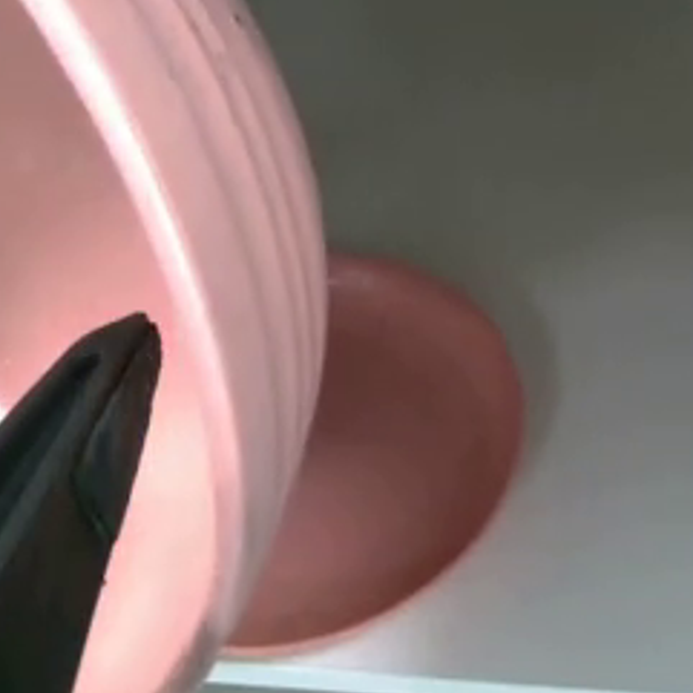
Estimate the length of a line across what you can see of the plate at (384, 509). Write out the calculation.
Real size ≈ 12.2 cm
Edge pixels: (352, 632), (445, 282)
Size in pixels = √((445 − 352)² + (632 − 282)²) = 362 px
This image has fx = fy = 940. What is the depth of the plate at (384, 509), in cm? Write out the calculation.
Depth = focal length × real size / size in pixels = 940 × 12.2 / 362 = 31.7 cm
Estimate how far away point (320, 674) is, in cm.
27.6
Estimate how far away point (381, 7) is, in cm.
47.3
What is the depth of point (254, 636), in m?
0.28
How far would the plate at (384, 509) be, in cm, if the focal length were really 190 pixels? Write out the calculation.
Depth = focal length × real size / size in pixels = 190 × 12.2 / 362 = 6.4 cm
